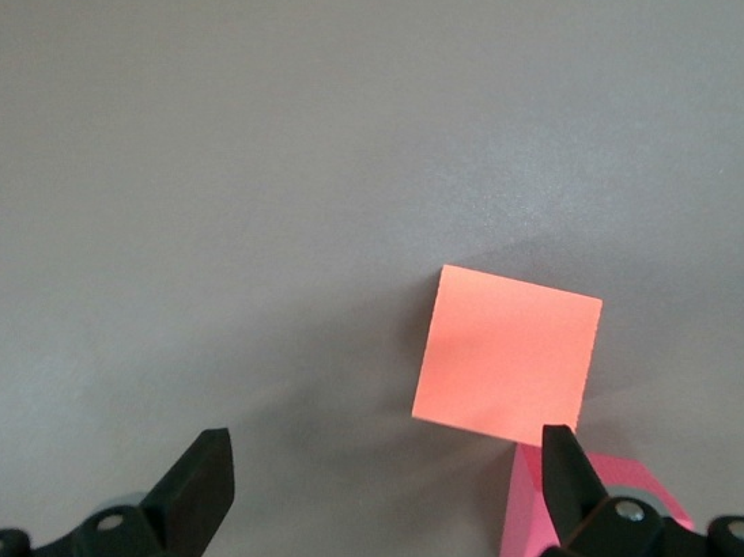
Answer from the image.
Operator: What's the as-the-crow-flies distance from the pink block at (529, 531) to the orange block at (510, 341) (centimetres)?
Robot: Approximately 7.3 centimetres.
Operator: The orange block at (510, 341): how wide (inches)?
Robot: It's about 2.4 inches across.
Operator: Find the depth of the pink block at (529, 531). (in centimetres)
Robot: Around 19.9 centimetres.
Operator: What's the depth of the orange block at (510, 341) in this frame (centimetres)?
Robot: Estimated at 20.1 centimetres.
